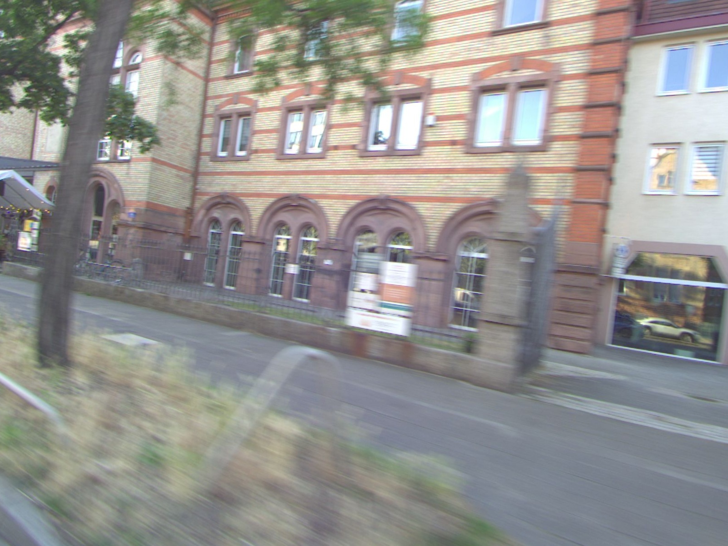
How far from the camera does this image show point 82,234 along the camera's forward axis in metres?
4.27

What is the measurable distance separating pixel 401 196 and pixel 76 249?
10290 millimetres

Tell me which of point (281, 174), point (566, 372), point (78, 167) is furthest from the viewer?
point (281, 174)

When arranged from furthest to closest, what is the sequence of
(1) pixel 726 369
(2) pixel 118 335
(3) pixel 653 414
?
(1) pixel 726 369 > (2) pixel 118 335 > (3) pixel 653 414

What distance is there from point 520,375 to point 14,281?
516 inches

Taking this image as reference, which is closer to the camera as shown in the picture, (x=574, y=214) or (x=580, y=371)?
(x=580, y=371)

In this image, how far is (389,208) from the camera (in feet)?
45.2

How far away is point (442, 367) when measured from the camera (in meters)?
6.34

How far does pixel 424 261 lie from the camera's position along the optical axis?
13018 millimetres

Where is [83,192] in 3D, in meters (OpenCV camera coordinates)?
(-2.65, -0.73, 4.20)

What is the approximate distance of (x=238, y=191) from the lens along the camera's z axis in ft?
55.5

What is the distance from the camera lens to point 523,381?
21.8 ft

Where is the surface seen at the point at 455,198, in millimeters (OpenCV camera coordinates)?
(2559, -1998, 12702)

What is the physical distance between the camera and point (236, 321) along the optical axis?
8349 mm

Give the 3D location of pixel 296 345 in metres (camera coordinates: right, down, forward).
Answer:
(-1.12, 1.15, 7.36)

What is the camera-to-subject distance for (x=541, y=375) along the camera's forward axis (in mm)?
7424

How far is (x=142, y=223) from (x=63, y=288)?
44.2 ft

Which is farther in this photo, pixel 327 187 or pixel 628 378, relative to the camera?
pixel 327 187

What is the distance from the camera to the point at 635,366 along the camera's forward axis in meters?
10.1

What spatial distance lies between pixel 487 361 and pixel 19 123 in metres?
29.6

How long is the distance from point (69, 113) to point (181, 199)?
14291 millimetres

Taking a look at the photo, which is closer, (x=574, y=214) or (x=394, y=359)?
(x=394, y=359)

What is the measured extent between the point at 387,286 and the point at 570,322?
608 centimetres
